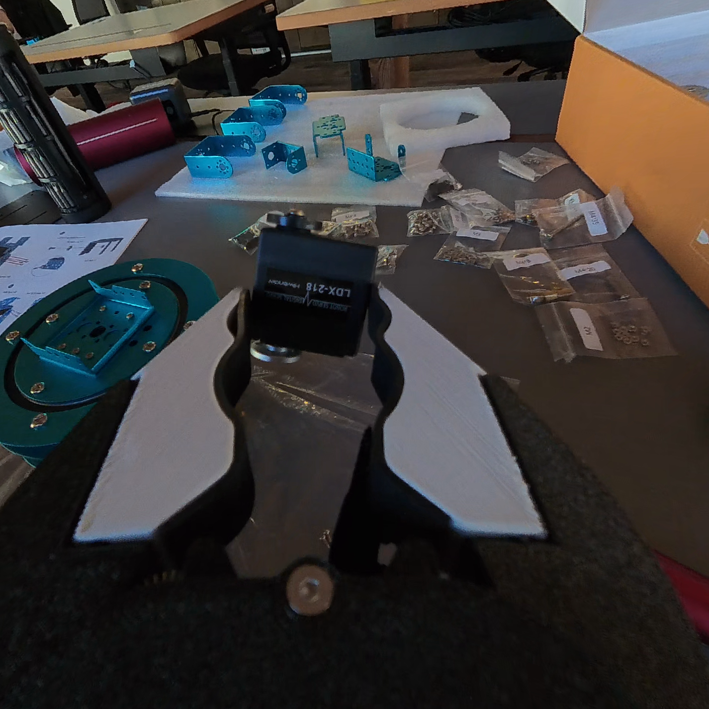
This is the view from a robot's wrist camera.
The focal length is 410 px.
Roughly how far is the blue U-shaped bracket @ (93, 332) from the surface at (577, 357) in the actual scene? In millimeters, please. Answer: about 254 mm
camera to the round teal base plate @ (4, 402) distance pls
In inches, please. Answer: about 6.4 in
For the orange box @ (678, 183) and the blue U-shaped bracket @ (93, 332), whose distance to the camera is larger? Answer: the orange box
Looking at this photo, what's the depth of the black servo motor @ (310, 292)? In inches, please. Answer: about 5.3 in
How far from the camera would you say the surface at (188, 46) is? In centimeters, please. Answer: about 313.7 cm
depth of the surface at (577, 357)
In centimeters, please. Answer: about 23.8 cm
